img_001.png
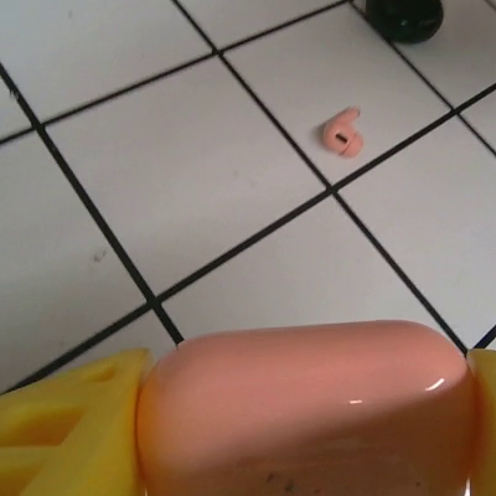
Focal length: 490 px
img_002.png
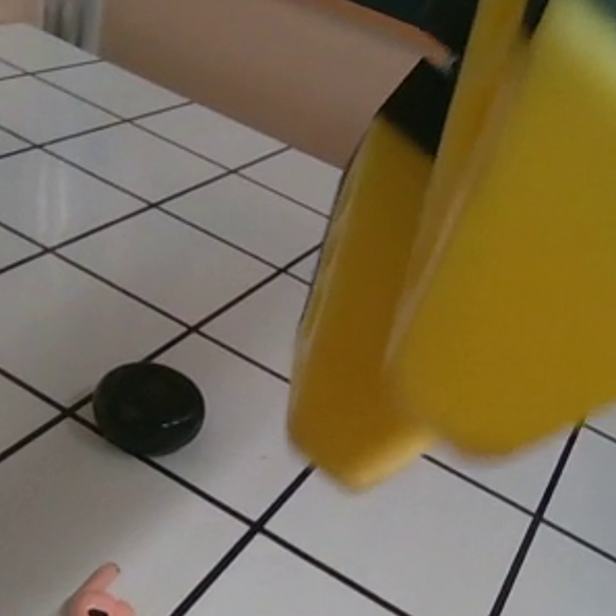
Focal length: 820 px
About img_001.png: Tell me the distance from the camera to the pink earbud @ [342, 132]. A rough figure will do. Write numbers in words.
ten inches
